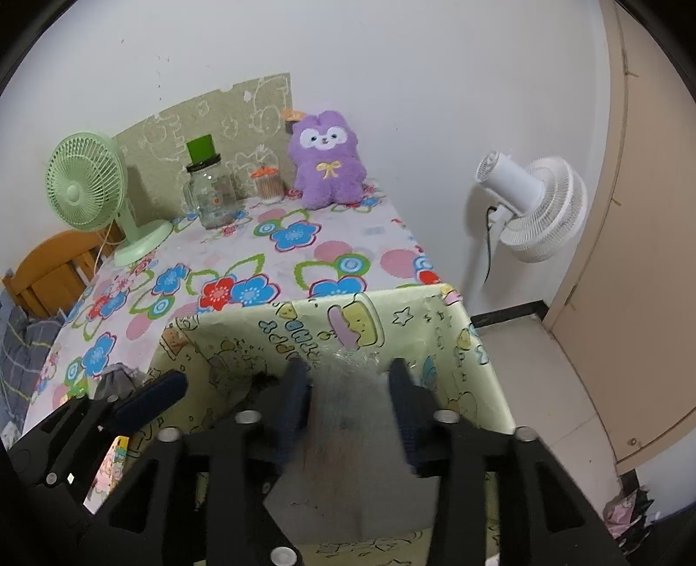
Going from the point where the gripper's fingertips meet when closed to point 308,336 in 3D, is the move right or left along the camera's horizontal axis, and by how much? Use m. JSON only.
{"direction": "left", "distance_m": 0.026}

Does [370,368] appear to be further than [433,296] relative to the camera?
Yes

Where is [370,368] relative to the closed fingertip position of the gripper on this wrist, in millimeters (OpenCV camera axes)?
(17, 14, 60)

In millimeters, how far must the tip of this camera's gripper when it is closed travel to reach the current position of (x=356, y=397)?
66

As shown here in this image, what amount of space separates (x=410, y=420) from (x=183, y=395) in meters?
0.13

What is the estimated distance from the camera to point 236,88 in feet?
1.34

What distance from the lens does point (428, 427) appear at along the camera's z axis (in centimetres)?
7.2

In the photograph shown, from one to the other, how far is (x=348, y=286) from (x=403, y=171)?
0.44 meters

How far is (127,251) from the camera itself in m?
0.44

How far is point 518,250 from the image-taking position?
52.8 cm

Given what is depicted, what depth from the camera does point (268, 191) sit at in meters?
0.52

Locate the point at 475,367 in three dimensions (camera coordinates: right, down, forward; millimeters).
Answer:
(67, 35, 123)

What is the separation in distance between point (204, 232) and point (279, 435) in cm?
51.9

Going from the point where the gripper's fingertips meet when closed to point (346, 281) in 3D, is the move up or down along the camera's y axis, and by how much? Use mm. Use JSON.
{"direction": "up", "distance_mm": 57}

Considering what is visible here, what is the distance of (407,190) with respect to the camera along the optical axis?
64.0 centimetres

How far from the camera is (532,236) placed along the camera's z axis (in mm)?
477

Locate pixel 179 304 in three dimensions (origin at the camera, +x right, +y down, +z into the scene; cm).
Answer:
(-23.2, 0.8, 32.5)

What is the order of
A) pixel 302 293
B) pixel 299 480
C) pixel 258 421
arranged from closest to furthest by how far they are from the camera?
pixel 258 421, pixel 299 480, pixel 302 293

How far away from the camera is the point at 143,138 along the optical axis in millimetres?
416

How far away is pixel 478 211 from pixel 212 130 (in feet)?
2.45

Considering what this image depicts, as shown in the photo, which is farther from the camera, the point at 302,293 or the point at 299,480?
the point at 302,293

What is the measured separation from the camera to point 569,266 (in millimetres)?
874

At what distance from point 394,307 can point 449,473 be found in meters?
0.12

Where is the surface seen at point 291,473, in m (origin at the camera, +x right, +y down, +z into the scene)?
(-0.040, 0.128, 0.163)

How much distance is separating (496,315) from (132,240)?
4.504 ft

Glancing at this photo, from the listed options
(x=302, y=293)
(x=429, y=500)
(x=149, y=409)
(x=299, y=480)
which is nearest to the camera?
(x=149, y=409)
